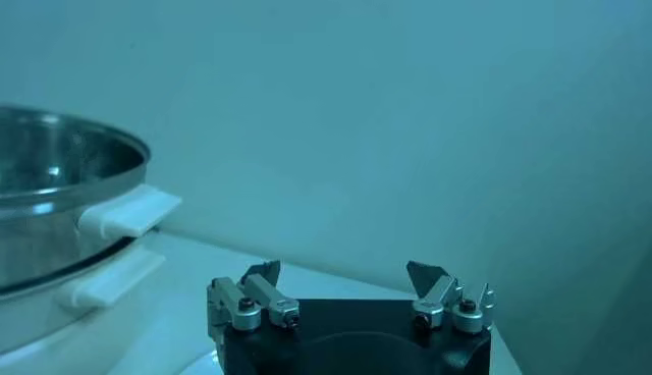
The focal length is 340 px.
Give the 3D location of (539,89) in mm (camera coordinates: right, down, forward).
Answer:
(332, -162, 530)

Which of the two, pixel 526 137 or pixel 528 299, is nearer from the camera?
pixel 526 137

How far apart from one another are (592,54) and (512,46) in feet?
0.403

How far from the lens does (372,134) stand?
562 millimetres

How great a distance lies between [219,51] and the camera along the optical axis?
1.734ft

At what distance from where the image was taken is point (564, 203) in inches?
23.24

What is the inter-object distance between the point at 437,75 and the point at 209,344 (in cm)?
50.6

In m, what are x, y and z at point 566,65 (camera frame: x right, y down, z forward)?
(0.367, -0.194, 0.518)

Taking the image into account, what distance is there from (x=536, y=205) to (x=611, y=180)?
12.7 cm

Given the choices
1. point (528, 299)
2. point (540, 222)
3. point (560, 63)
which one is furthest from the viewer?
point (528, 299)

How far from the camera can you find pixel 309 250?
2.093ft

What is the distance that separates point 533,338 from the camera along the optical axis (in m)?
0.681

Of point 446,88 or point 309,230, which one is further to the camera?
point 309,230

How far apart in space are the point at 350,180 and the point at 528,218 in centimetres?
32.6

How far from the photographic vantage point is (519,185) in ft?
1.913

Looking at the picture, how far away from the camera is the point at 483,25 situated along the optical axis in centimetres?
50.4

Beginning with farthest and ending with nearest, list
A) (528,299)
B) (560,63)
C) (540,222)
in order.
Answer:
(528,299), (540,222), (560,63)

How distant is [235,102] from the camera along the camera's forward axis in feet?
1.811

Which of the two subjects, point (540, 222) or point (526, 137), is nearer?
point (526, 137)

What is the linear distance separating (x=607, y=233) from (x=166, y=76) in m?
0.812

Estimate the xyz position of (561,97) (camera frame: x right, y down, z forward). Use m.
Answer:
(0.369, -0.150, 0.533)

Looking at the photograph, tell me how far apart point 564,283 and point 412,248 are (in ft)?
1.001

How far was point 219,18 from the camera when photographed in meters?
0.513
